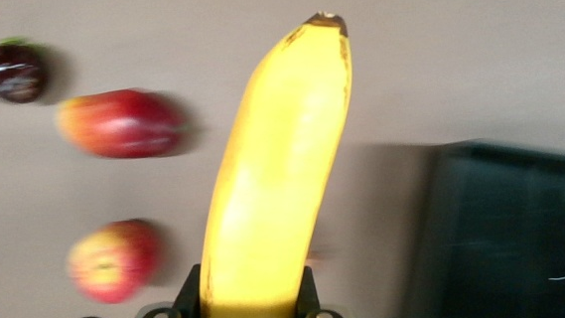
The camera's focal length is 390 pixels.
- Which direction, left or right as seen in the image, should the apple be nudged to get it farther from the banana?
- left
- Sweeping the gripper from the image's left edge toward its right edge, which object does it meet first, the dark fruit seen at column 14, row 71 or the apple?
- the dark fruit
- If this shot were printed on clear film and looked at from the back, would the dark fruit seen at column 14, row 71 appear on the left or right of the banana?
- right
